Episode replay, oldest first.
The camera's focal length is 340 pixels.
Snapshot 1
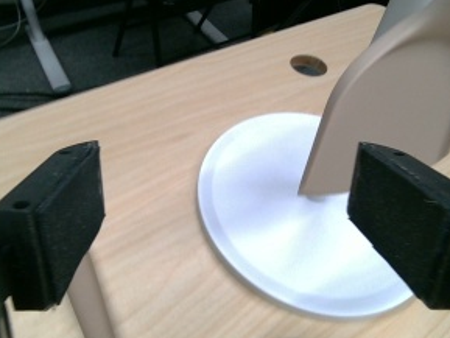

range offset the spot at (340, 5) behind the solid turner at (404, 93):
1.204m
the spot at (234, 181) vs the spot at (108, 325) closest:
the spot at (108, 325)
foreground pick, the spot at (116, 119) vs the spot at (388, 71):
the spot at (388, 71)
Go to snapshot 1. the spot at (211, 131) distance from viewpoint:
0.356m
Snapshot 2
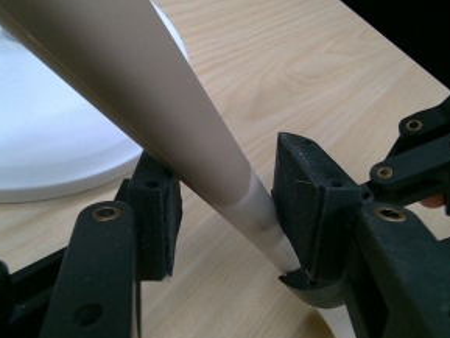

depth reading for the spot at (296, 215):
0.092m
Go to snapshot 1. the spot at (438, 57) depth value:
0.168m
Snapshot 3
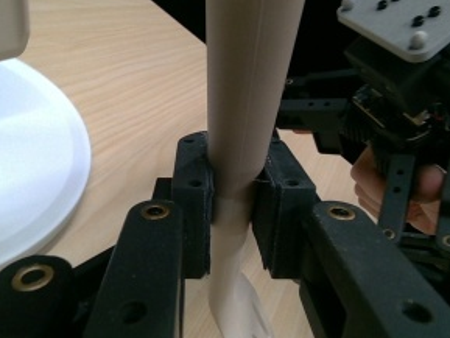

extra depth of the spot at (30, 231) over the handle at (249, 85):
0.119m
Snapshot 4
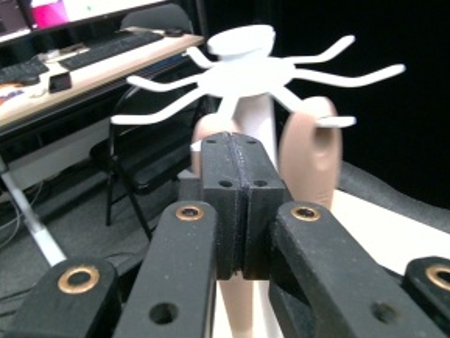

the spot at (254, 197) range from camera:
0.085m
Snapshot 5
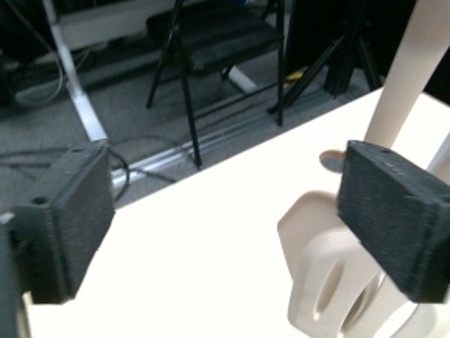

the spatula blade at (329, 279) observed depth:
0.193m
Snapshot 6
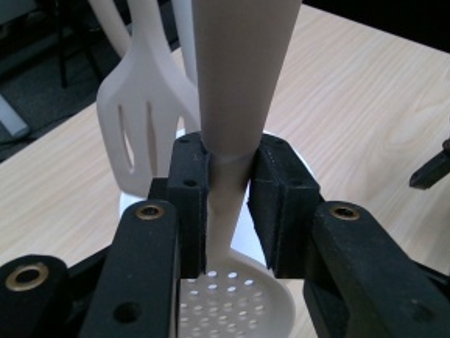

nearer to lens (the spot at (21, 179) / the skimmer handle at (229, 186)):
the skimmer handle at (229, 186)
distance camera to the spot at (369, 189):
0.371m
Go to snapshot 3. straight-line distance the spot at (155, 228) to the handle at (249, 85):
0.036m
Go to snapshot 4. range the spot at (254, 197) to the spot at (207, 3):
1.390m
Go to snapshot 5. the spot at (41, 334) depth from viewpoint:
0.323m
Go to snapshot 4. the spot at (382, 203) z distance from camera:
1.431m
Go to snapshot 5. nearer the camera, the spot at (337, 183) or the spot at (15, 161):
the spot at (337, 183)
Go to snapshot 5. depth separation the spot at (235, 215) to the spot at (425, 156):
0.079m
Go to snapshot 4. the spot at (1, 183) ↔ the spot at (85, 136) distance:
0.543m
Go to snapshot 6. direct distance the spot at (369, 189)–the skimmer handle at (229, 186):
0.303m
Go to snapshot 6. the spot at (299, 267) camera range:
0.088m
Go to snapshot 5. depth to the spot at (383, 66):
1.470m
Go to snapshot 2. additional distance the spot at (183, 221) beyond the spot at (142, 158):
0.089m
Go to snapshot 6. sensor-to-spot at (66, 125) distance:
0.444m
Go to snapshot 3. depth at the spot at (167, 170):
0.296m
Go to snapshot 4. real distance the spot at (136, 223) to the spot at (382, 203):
1.095m
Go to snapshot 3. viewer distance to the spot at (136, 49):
0.403m
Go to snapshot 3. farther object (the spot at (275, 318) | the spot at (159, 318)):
the spot at (275, 318)
